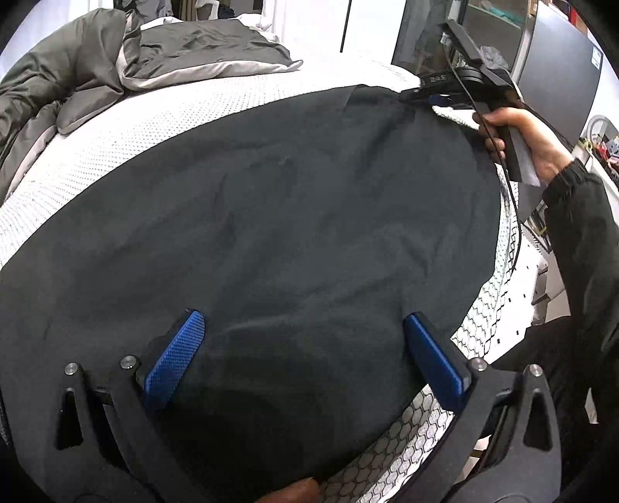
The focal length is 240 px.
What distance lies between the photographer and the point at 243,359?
11.0 centimetres

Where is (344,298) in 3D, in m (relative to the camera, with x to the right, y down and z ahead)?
(0.025, 0.026, 0.132)

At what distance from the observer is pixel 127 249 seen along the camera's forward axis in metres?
0.14

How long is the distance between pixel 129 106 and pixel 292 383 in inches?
23.41

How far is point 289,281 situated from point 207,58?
61.3 centimetres

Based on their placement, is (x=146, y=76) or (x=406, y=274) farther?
(x=146, y=76)

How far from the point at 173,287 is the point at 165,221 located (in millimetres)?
55

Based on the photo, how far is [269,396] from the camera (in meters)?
0.10

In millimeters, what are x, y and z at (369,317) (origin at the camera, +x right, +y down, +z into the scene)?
(38, 36, 125)

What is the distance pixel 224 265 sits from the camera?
0.14m

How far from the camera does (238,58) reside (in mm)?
426

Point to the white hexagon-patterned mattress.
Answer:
(163, 127)

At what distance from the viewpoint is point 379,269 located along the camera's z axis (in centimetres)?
14.4

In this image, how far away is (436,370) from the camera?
7.9 centimetres

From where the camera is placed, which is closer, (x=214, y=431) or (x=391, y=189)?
(x=214, y=431)

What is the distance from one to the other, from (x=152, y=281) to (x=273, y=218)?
9.4cm

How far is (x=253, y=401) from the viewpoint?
0.326 feet

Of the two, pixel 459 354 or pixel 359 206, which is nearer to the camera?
pixel 459 354
